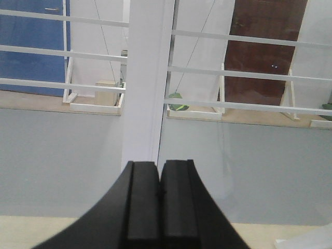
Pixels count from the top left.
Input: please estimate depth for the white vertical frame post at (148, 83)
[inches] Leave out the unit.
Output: 19.5
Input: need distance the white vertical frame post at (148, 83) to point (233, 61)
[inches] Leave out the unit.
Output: 6.7
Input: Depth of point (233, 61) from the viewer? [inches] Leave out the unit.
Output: 19.7
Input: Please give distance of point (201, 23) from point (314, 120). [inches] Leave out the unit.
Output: 12.3
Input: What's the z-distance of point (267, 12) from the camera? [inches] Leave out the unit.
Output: 20.7
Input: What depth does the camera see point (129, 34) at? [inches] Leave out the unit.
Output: 18.3
